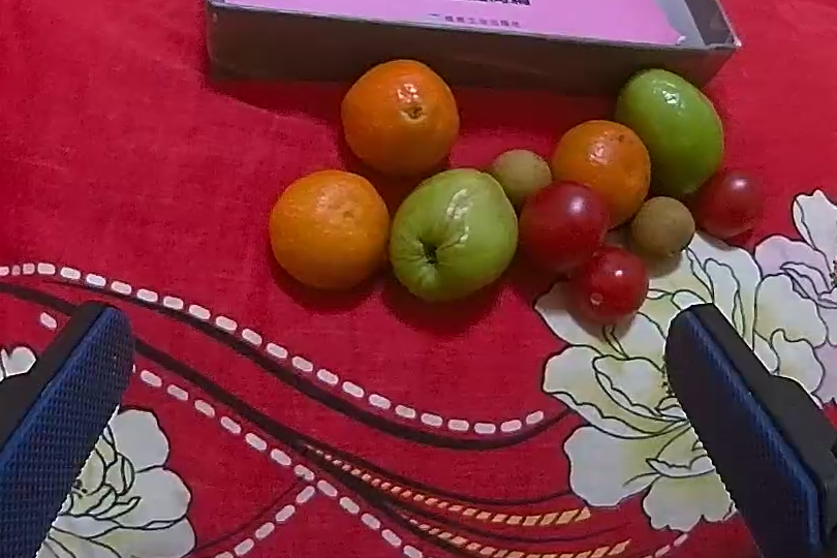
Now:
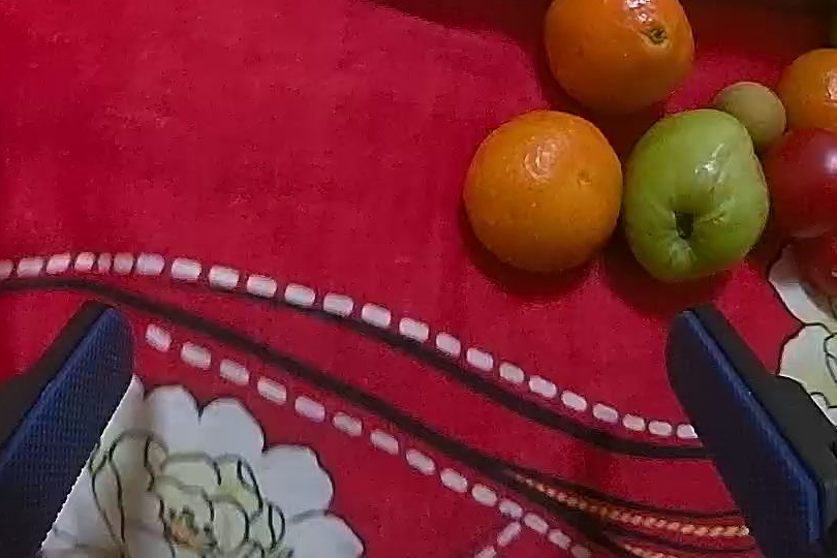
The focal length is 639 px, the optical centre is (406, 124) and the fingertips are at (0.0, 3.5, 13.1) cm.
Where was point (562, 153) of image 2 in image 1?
[333, 197]
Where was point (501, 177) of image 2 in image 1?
[288, 215]
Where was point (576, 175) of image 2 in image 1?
[341, 213]
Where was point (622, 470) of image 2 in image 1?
[398, 451]
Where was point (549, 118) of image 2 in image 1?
[331, 174]
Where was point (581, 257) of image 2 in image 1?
[357, 278]
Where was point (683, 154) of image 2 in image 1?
[431, 199]
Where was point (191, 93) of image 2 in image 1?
[83, 151]
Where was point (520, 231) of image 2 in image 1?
[299, 254]
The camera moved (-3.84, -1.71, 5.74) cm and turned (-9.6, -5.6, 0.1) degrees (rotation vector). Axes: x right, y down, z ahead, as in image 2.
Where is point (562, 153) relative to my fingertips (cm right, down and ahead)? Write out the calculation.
In image 1: (333, 197)
Lens distortion: small
Corrected for the turn = (333, 197) rotated by (9.6, 5.6, -0.1) degrees = (396, 89)
Shift in x = 396 - 562 = -166 px
Pixels from centre = 396 - 406 = -10 px
Depth = (focal length * move right - pixels from centre * move ahead) / shift = (639 * (-3.84) - (-10) * 5.74) / (-166) = (-2453.76 - (-57.4)) / (-166) = -2396.36 / (-166) = 14.4 cm
Right of the camera = (x - centre x) * depth / focal length = (562 - 406) * 14.4 / 639 = 3.5 cm
Down from the camera = (y - centre y) * depth / focal length = (153 - 124) * 14.4 / 639 = 0.7 cm
Offset = (right, down, depth) - fingertips = (3.5, 0.7, 14.4) - (0.0, 3.5, 13.1) = (3.5, -2.8, 1.3) cm
Would closing now pinch that exact spot? no
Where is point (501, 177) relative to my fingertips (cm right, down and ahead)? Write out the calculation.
In image 1: (288, 215)
Lens distortion: small
Corrected for the turn = (288, 215) rotated by (9.6, 5.6, -0.1) degrees = (353, 107)
Shift in x = 353 - 501 = -148 px
Pixels from centre = 353 - 406 = -53 px
Depth = (focal length * move right - pixels from centre * move ahead) / shift = (639 * (-3.84) - (-53) * 5.74) / (-148) = (-2453.76 - (-304.22)) / (-148) = -2149.54 / (-148) = 14.5 cm
Right of the camera = (x - centre x) * depth / focal length = (501 - 406) * 14.5 / 639 = 2.2 cm
Down from the camera = (y - centre y) * depth / focal length = (177 - 124) * 14.5 / 639 = 1.2 cm
Offset = (right, down, depth) - fingertips = (2.2, 1.2, 14.5) - (0.0, 3.5, 13.1) = (2.2, -2.3, 1.4) cm
Would closing now pinch that exact spot? no
